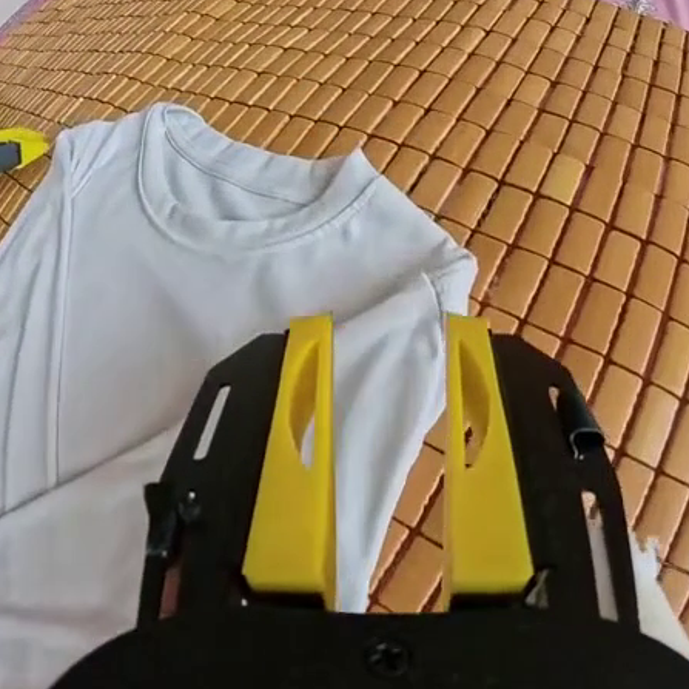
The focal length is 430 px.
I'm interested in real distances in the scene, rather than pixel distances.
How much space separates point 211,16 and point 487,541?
61.3cm

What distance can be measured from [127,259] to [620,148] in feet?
1.281

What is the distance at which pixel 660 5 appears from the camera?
30.5 cm

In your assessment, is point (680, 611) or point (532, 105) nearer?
point (680, 611)

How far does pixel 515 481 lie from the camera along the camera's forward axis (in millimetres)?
71

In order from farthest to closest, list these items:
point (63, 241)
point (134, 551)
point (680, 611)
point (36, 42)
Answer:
1. point (36, 42)
2. point (63, 241)
3. point (134, 551)
4. point (680, 611)

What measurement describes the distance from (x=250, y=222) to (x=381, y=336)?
13.4 centimetres

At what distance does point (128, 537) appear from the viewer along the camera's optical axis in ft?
0.812

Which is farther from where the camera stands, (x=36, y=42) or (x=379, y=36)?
(x=36, y=42)

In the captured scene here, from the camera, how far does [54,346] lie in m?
0.310

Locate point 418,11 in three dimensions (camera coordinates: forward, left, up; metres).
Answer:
(0.355, -0.068, 0.335)

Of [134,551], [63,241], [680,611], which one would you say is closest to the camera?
[680,611]

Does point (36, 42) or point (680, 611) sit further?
point (36, 42)

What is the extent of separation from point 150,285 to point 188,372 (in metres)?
0.081

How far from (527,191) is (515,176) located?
0.015 m

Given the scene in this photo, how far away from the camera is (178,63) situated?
16.37 inches

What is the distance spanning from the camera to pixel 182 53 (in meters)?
0.421

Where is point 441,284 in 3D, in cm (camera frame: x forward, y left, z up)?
(24.2, -5.5, 3.4)

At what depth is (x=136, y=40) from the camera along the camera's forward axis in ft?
1.534

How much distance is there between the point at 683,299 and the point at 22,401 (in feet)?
1.555

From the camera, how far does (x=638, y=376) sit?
206mm

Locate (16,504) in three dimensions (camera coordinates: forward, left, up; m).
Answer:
(0.264, 0.247, -0.122)

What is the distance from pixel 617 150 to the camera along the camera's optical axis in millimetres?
255
